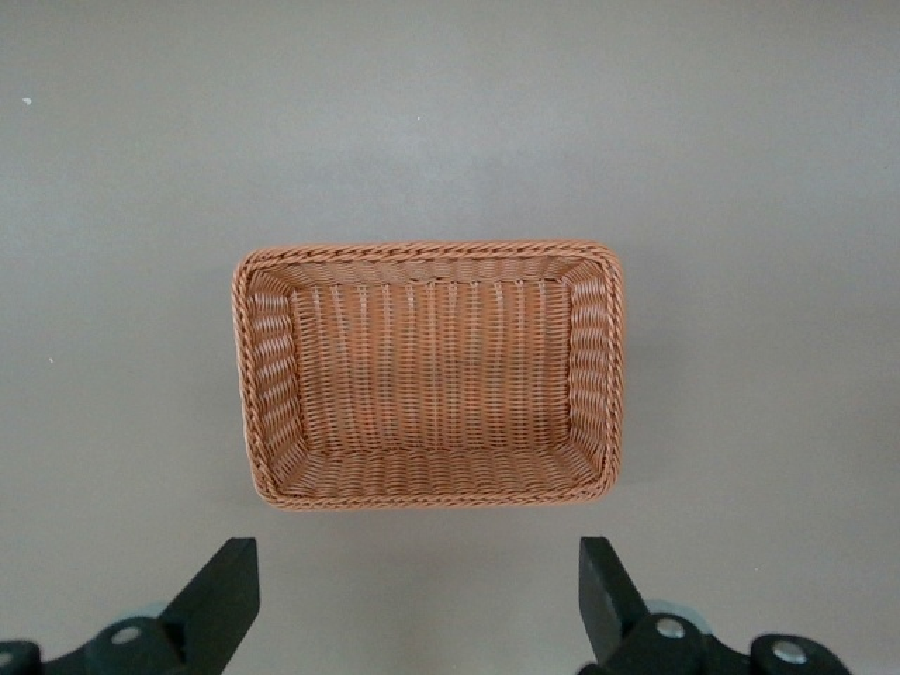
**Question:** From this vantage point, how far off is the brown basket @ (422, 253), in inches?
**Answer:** 18.5 in

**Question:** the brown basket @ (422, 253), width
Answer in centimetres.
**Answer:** 24.1 cm

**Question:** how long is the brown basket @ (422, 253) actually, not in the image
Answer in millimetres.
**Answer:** 339 mm

